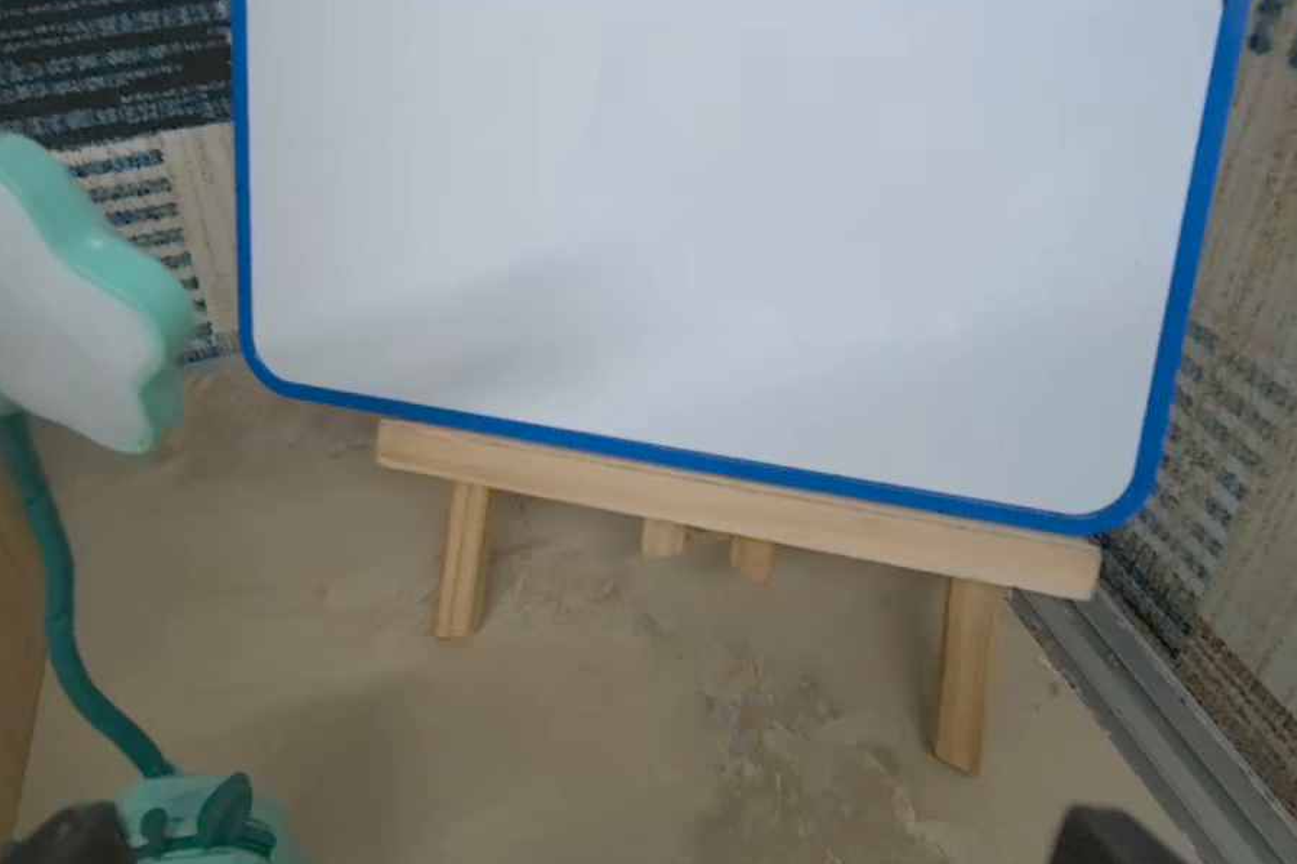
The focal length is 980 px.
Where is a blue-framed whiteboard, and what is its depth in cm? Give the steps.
Position in the image: (741, 12)
Edge pixels: (236, 105), (1228, 105)
Size in the image = 1228 - 236 = 992 px
True size ≈ 30.0 cm
Depth = focal length * true size / size in the image = 980 * 30.0 / 992 = 29.6 cm
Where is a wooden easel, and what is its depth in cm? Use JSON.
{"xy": [993, 561], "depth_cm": 29.0}
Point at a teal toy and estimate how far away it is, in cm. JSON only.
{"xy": [65, 313], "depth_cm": 13.3}
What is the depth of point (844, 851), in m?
0.306
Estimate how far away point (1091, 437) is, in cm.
28.1
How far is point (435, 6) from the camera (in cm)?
30.9
